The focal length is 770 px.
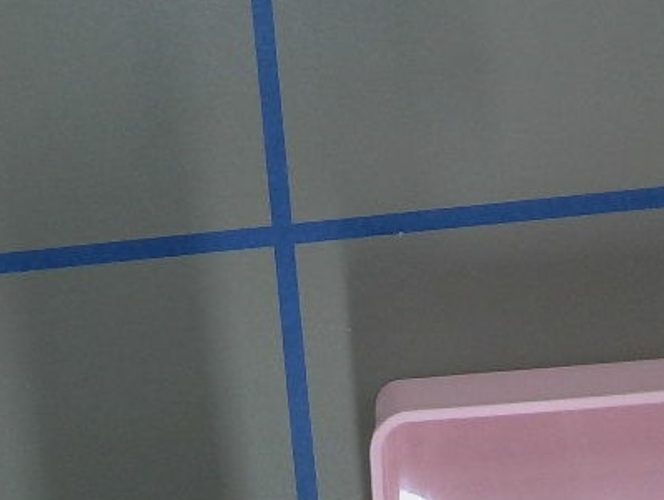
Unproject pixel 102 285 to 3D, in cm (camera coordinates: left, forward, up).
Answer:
(11.3, 37.4, -1.8)

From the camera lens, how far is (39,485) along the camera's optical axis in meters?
0.38

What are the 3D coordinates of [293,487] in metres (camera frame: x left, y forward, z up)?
(0.019, 0.378, -0.115)

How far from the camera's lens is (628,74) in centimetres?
37.6

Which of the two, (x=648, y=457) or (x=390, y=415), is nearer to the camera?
(x=390, y=415)

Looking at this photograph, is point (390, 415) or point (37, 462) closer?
point (390, 415)

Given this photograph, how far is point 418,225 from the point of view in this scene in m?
0.38

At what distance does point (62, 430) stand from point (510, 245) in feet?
0.78

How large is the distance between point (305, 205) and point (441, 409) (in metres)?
0.14

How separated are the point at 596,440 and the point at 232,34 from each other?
261mm

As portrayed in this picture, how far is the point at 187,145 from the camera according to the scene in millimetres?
373

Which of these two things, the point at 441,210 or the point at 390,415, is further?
the point at 441,210

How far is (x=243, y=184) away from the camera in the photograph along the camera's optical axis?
1.228 ft

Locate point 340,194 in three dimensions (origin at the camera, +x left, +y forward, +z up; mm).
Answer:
(-4, 375, 27)

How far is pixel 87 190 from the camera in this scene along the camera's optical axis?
1.224 ft

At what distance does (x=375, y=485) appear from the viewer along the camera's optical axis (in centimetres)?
27.5

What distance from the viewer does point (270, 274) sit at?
1.233 feet

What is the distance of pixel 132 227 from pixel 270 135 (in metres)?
0.08

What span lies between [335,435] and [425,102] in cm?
16.7

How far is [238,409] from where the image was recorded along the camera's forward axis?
37.7 cm

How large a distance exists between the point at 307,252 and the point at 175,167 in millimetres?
77
